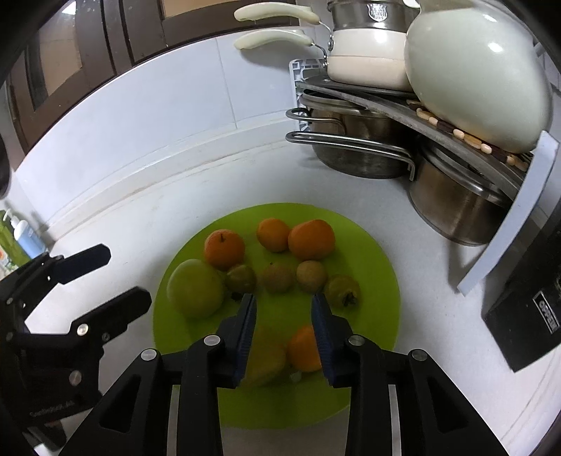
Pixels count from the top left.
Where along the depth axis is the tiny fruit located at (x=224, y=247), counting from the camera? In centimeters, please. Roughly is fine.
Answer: 19 cm
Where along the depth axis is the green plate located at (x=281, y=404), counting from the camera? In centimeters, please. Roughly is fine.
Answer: 12 cm
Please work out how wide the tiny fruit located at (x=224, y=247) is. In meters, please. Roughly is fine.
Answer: 0.04 m
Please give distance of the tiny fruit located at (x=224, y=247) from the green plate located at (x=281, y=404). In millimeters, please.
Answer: 137 mm
